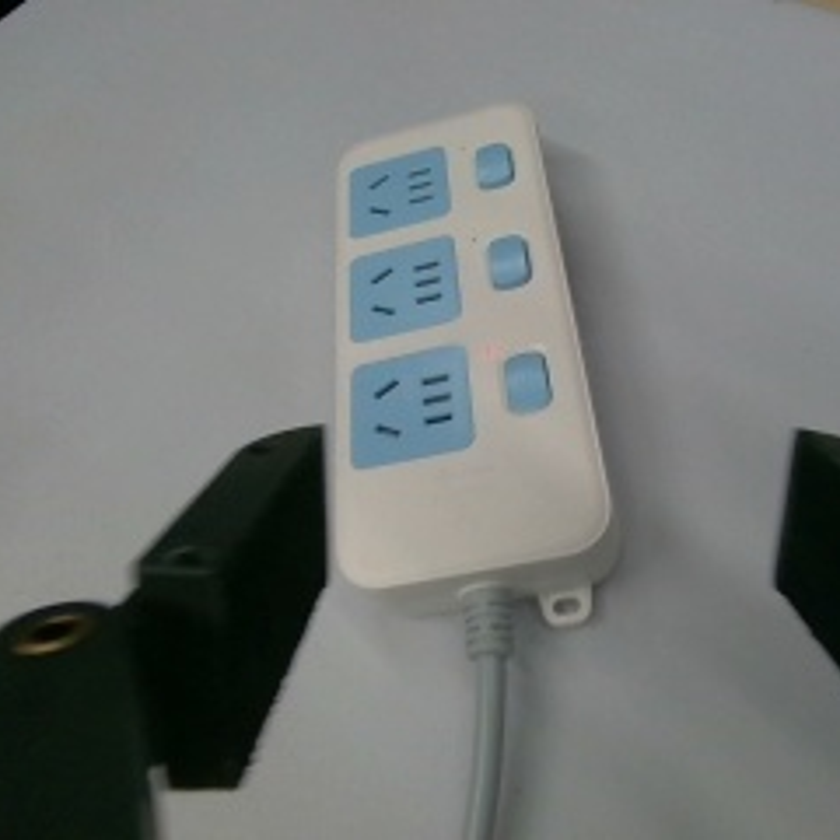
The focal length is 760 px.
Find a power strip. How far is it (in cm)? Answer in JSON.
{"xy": [470, 505], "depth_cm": 19.0}
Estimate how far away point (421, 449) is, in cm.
20.1
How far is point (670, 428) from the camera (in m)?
0.219
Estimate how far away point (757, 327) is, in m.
0.227
